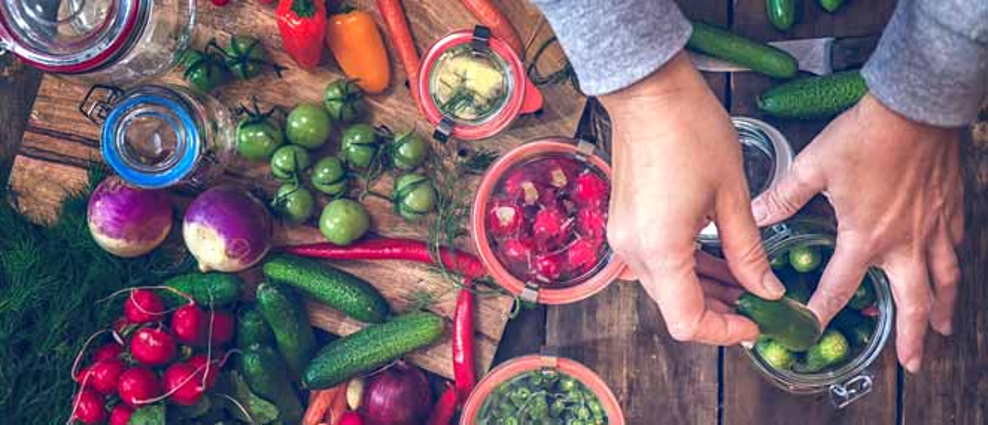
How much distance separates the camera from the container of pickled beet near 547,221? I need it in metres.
0.813

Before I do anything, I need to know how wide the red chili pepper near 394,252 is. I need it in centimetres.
1.2

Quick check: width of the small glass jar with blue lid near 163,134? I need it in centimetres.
6.3

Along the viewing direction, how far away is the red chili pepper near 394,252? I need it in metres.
0.848

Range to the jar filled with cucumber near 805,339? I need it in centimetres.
76.3

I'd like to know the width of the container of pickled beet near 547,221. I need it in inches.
3.9

